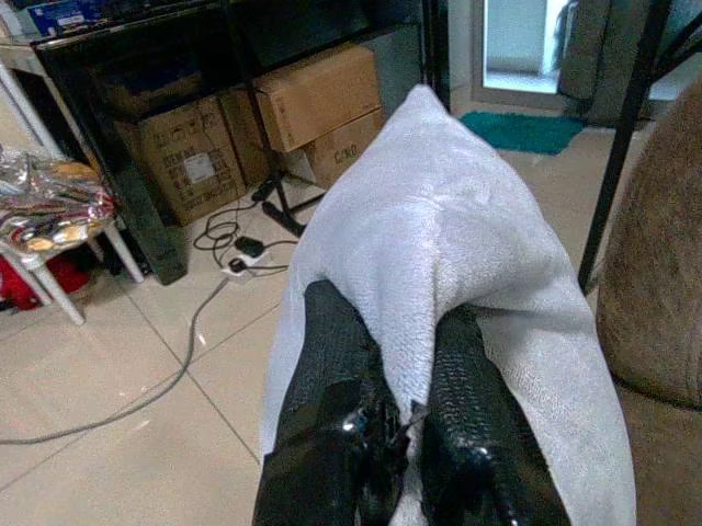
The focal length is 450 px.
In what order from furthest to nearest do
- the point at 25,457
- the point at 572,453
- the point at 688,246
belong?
the point at 25,457, the point at 688,246, the point at 572,453

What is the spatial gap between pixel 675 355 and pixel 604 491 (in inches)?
12.55

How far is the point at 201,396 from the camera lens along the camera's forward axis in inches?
38.08

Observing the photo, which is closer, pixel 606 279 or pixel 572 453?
pixel 572 453

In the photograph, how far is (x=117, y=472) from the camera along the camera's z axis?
864mm

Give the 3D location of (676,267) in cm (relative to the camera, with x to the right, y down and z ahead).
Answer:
(23.9, 0.4, 32.5)

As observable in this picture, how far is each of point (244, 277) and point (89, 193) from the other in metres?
0.455

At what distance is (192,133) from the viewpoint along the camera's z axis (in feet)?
4.836

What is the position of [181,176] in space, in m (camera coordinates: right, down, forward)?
(-0.593, -0.292, 1.503)

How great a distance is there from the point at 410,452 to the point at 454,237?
0.034 m

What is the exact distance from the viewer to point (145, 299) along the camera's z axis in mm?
1278

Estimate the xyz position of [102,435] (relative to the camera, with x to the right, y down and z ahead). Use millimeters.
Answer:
(-539, 371, 935)

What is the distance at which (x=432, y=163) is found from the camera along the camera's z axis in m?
0.129

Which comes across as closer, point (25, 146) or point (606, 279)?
point (606, 279)

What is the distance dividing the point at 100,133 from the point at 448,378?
4.109 feet

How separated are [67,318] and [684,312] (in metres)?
1.446

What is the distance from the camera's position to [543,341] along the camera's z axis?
0.111m

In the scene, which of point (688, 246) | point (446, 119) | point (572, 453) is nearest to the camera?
point (572, 453)

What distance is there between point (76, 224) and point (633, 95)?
124.5 cm

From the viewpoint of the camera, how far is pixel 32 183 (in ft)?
3.429

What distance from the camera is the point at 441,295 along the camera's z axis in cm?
6.7

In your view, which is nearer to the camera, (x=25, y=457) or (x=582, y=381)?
(x=582, y=381)

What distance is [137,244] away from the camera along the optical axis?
132.4cm
